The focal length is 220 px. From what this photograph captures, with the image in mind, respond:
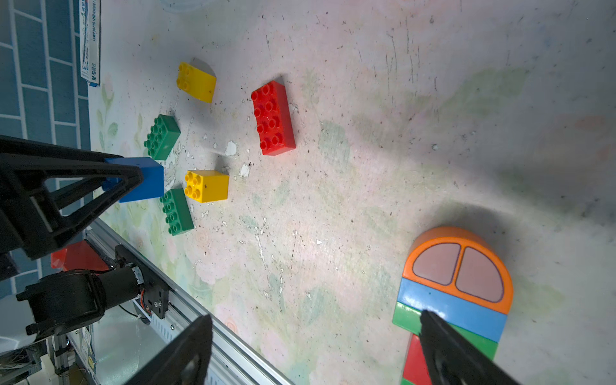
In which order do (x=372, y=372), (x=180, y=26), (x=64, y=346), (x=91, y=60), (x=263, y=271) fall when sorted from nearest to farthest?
(x=372, y=372)
(x=263, y=271)
(x=180, y=26)
(x=91, y=60)
(x=64, y=346)

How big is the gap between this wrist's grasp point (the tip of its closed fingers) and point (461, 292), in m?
0.114

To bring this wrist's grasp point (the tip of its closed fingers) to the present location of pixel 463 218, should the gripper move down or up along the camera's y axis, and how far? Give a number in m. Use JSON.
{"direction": "up", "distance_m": 0.036}

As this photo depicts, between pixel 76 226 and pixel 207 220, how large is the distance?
0.164 meters

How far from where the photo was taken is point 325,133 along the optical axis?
0.218 m

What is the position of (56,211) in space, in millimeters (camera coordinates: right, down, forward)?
(-182, 9, 155)

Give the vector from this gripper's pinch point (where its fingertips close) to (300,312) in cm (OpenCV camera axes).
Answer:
(-1.3, 7.4, 16.2)

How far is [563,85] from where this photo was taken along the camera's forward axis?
135mm

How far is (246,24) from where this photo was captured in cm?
25.4

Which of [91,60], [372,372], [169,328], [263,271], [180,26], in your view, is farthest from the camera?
[91,60]

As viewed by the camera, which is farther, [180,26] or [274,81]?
[180,26]

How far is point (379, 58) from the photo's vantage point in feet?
0.611

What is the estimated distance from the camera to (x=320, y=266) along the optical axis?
23.7 cm

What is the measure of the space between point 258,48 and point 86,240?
69.5cm

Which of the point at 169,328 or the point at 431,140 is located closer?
the point at 431,140

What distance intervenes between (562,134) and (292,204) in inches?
8.49

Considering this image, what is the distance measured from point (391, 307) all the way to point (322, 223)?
98 millimetres

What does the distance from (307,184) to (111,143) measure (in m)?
0.495

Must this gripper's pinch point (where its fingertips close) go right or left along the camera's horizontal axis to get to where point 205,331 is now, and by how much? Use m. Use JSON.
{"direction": "left", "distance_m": 0.045}

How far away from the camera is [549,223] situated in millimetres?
145

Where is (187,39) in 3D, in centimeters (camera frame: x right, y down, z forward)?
(-17.6, -21.2, 31.0)

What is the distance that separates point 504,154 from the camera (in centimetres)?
15.2

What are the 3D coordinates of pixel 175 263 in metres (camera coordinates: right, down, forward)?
(-0.242, 0.108, 0.388)

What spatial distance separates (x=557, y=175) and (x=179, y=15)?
1.489ft

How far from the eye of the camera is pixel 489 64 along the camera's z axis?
0.152 m

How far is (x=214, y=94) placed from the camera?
0.293m
